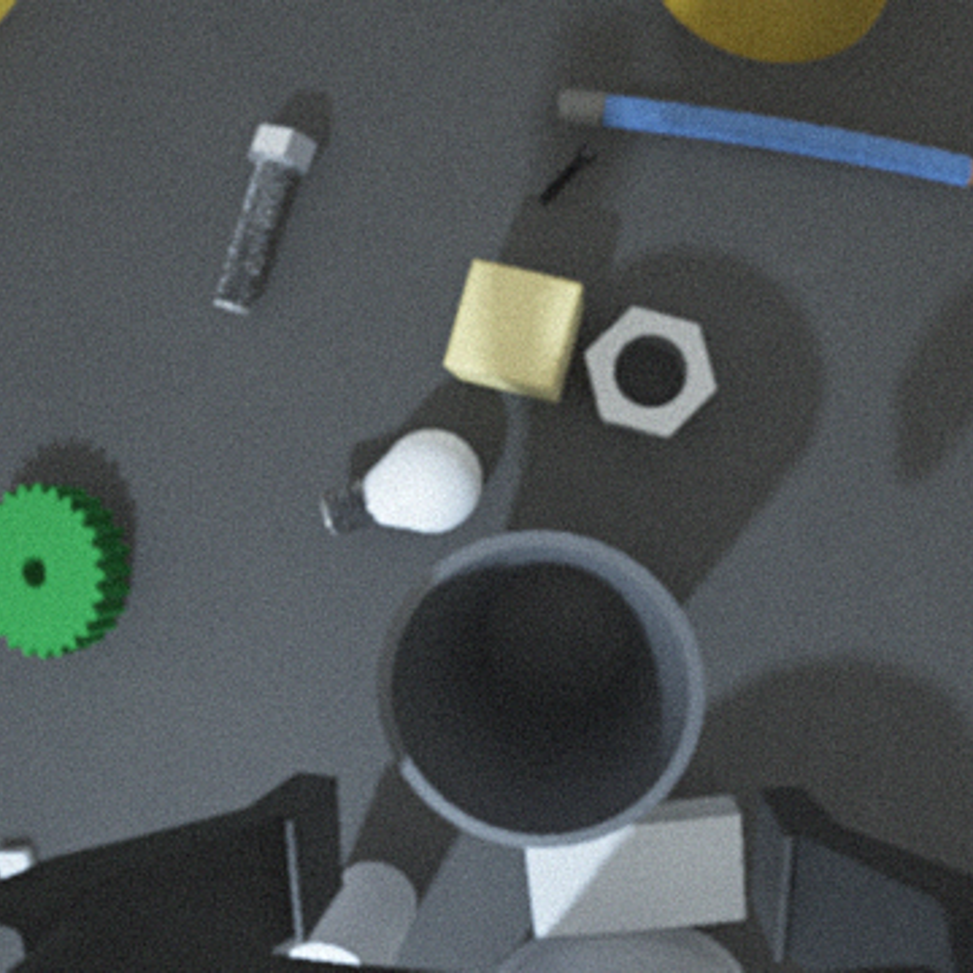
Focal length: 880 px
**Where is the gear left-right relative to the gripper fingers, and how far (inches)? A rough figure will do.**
Left 6in

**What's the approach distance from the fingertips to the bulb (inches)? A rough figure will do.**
3in

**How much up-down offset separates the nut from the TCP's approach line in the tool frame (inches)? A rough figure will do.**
Up 4in

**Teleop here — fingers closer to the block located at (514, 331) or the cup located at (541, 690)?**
The cup

